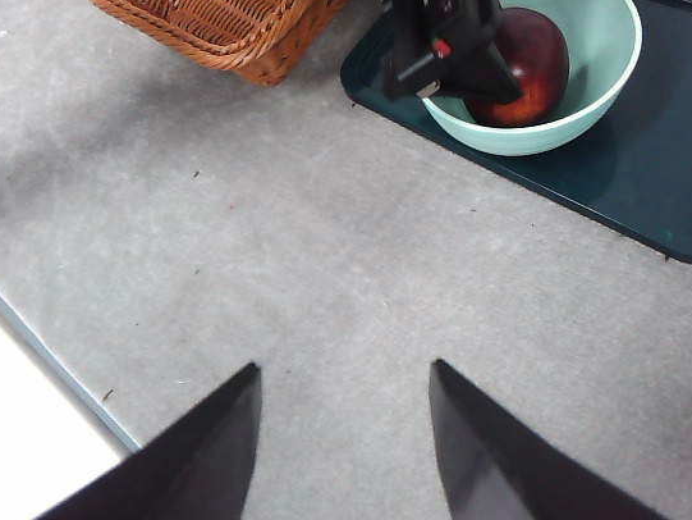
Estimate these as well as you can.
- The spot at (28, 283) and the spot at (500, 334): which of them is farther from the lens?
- the spot at (28, 283)
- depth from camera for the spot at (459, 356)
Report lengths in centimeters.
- 30.9 centimeters
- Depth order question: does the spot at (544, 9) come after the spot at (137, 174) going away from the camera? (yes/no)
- no
